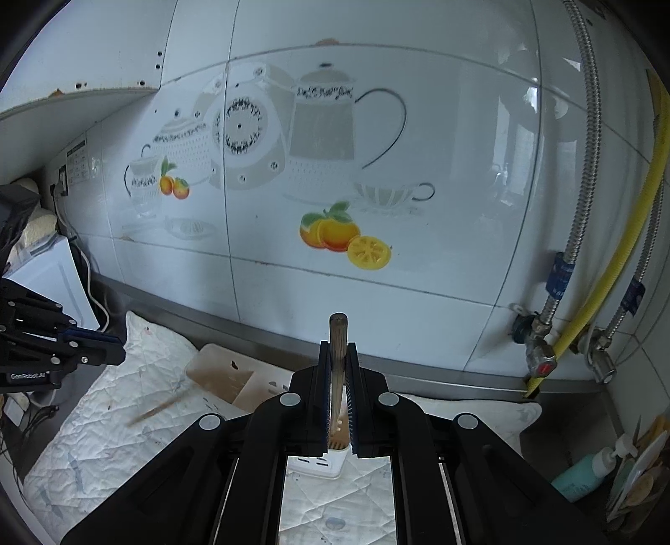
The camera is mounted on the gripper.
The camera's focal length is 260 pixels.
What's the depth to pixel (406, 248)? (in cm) Close to 25.3 cm.
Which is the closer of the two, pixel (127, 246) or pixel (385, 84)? Pixel (385, 84) is the nearer one.
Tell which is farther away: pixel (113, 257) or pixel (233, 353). Pixel (113, 257) is farther.
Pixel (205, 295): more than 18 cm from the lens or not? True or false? True.
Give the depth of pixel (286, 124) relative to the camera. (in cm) It's about 21.8 cm away.
